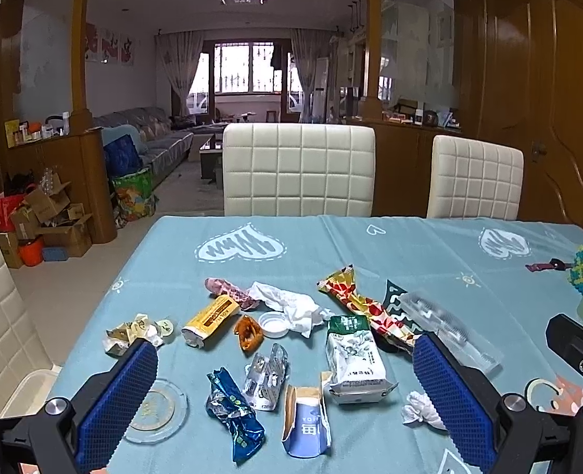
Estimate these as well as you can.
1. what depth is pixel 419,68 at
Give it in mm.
2313
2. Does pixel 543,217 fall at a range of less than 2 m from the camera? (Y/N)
Y
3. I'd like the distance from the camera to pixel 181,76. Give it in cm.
494.6
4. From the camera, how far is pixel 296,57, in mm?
4925
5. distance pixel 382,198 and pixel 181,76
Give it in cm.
461.5
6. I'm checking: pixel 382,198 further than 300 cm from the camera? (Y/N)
N
